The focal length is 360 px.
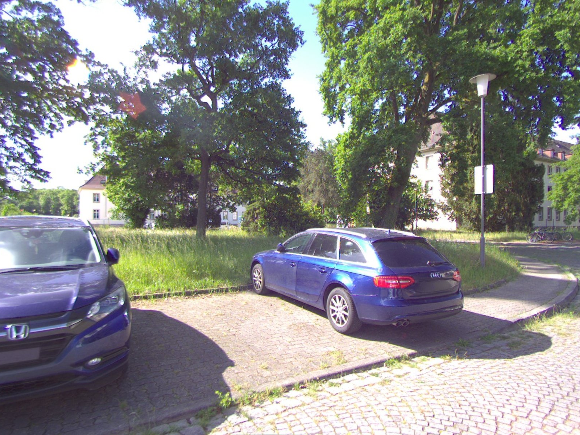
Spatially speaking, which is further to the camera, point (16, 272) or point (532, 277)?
point (532, 277)

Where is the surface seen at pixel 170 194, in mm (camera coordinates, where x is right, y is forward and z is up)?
(-15299, 44818, 2833)

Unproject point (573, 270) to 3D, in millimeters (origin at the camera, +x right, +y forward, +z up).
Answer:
(8814, 11599, -1595)

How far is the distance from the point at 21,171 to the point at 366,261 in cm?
2842

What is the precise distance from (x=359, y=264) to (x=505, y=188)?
38.3 m

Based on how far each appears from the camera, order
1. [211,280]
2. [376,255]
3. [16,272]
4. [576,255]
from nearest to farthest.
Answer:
[16,272]
[376,255]
[211,280]
[576,255]

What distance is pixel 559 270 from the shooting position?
426 inches

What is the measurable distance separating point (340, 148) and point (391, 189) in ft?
18.9

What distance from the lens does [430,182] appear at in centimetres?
5285

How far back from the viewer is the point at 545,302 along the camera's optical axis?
22.1ft

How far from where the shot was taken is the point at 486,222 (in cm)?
3930

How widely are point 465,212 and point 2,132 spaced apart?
4376cm

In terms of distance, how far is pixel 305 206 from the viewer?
3134cm

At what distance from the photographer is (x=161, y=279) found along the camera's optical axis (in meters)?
7.70

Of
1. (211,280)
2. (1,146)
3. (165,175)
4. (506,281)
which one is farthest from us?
(165,175)

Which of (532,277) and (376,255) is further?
(532,277)

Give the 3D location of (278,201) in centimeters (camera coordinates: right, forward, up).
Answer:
(-93, 2928, 126)

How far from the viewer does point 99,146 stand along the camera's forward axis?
47156 mm

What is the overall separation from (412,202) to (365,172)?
75.0 ft

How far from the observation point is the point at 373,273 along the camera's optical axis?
467 cm

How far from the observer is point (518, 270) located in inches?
418

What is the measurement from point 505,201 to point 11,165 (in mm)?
41979

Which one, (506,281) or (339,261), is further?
(506,281)
